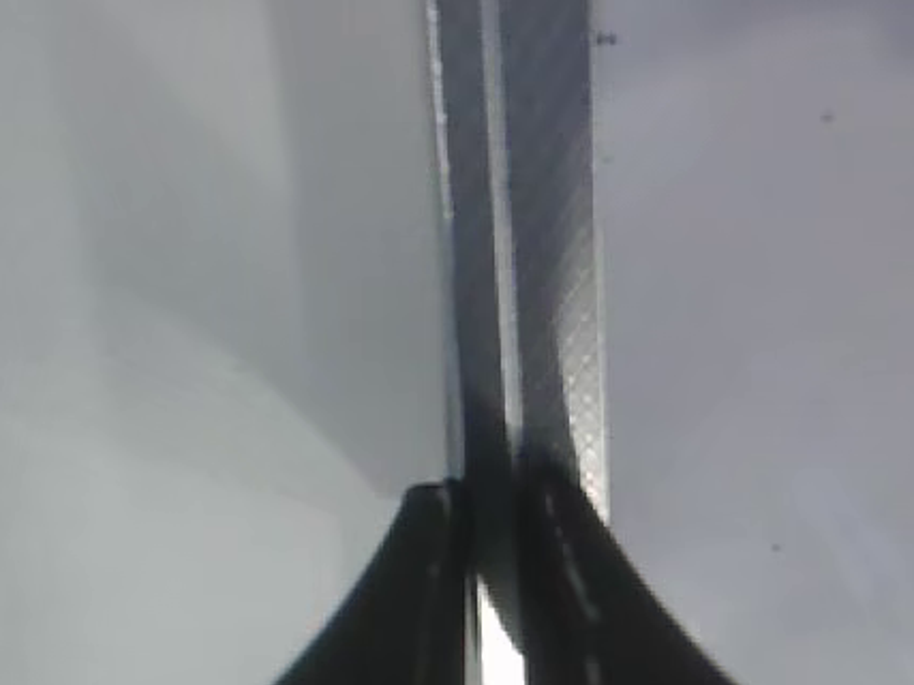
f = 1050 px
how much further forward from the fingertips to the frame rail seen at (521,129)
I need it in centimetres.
2.2 centimetres
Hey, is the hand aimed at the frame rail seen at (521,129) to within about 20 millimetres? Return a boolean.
False
